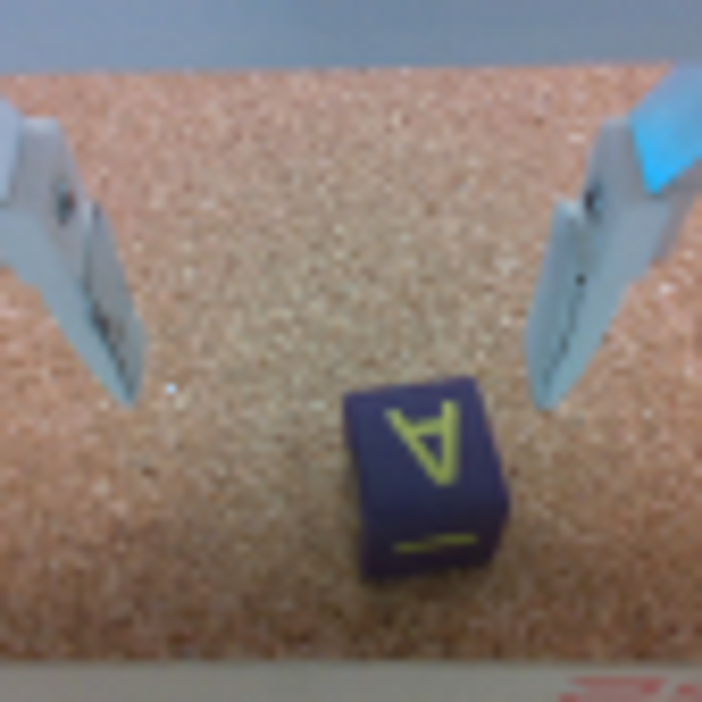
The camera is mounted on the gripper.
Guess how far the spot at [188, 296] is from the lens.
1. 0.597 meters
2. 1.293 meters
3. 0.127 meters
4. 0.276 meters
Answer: 4. 0.276 meters
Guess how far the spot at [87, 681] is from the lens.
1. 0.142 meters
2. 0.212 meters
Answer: 2. 0.212 meters
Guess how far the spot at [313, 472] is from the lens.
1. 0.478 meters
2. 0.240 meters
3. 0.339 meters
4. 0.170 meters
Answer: 2. 0.240 meters
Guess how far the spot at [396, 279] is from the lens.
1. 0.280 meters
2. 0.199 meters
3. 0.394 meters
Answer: 1. 0.280 meters
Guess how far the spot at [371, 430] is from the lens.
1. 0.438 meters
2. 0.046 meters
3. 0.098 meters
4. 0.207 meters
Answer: 4. 0.207 meters
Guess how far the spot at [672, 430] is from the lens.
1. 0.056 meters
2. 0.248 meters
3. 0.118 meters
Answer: 2. 0.248 meters
